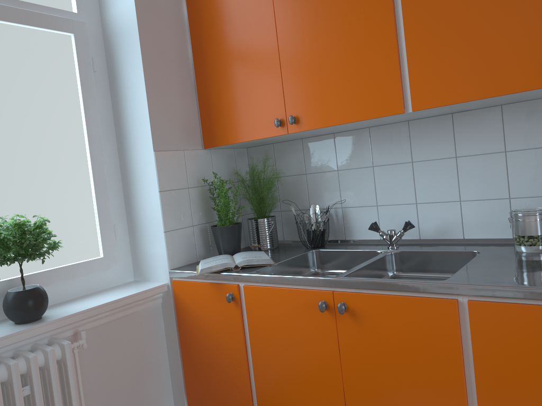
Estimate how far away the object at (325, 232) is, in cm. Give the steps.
Opposite edges: (326, 214), (325, 245)
Physical size ≈ 15.4 cm
Size in the image = √((326 − 325)² + (245 − 214)²) = 31 px
Focal length ≈ 470 px
Depth = focal length × physical size ÷ size in the image = 470 × 15.4 ÷ 31 = 233.5 cm
